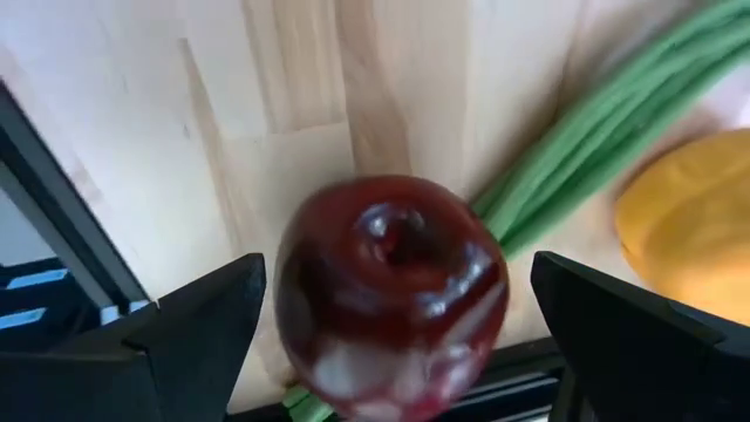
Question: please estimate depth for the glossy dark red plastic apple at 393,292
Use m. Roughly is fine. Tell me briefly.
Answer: Looks like 0.10 m.

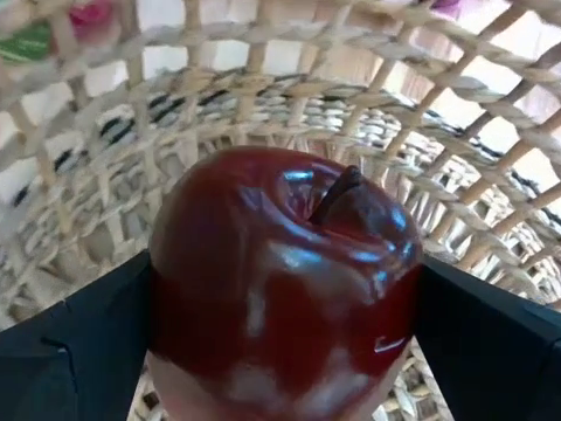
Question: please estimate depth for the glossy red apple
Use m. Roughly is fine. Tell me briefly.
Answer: Looks like 0.08 m.

